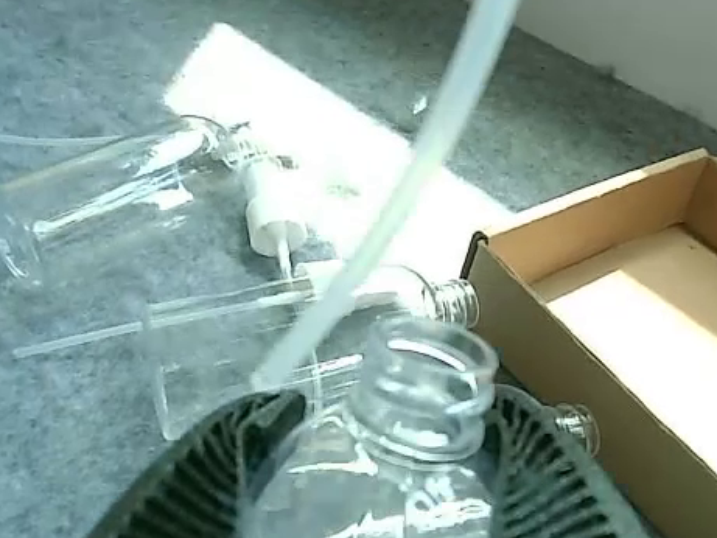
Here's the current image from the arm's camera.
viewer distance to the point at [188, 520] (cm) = 9.2
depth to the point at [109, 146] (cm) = 33.5
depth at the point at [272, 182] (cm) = 29.8
